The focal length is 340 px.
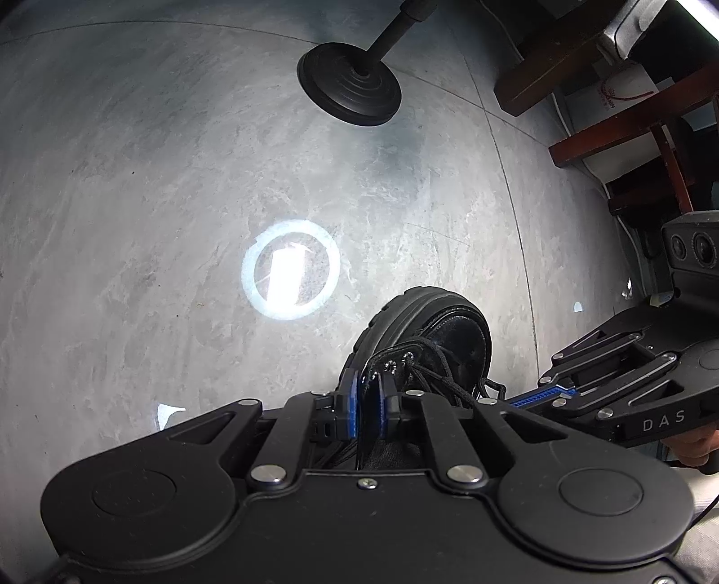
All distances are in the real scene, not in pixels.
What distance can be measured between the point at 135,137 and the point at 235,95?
0.306ft

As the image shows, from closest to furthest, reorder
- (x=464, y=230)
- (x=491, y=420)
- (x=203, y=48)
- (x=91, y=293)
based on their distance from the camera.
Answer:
(x=491, y=420)
(x=91, y=293)
(x=203, y=48)
(x=464, y=230)

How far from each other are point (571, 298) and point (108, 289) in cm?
55.9

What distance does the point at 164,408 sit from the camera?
17.6 centimetres

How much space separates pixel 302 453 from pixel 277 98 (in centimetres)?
28.9

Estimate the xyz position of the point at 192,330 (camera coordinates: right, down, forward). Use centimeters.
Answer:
(-11.3, 2.2, 19.5)

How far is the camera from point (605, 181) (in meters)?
0.657

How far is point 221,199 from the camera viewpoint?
218 millimetres

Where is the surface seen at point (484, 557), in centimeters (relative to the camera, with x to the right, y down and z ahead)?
(1.8, 4.1, 3.9)

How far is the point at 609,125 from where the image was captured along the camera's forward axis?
401 millimetres

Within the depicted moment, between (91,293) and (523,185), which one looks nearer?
(91,293)

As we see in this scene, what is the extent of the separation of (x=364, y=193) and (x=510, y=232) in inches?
8.30

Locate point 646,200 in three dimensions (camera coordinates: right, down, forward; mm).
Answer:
(677, -234, 579)

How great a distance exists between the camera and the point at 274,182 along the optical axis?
241 millimetres

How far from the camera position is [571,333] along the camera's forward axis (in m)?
0.435

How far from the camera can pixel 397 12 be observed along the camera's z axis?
0.382m

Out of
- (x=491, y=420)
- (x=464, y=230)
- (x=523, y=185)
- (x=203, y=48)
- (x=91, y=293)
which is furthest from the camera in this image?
(x=523, y=185)

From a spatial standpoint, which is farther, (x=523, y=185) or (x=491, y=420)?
(x=523, y=185)

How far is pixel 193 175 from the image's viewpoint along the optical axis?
0.209 meters

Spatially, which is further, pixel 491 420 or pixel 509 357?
pixel 509 357

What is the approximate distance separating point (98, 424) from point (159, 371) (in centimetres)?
5.9

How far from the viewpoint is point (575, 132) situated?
647 millimetres

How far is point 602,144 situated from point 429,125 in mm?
342
